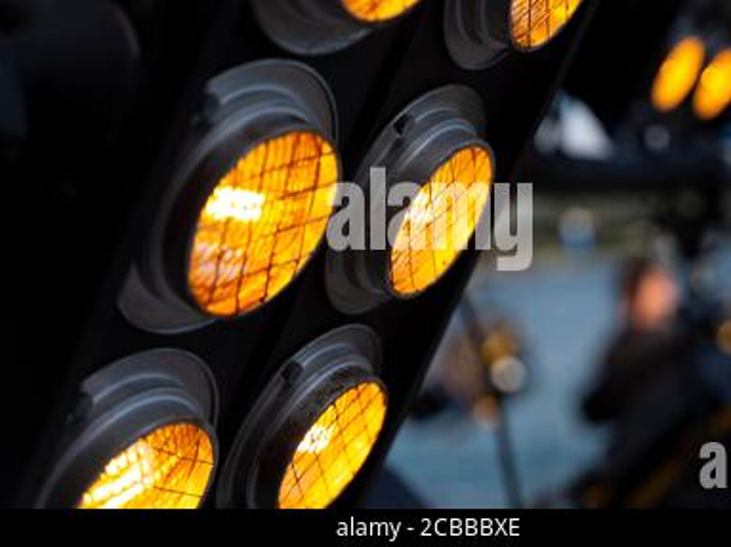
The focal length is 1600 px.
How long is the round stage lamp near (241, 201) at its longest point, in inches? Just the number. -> 6.4
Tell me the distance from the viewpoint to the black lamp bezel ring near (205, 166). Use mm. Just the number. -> 862
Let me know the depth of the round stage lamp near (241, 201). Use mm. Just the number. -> 885
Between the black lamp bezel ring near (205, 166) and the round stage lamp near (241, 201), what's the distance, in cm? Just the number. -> 3.3
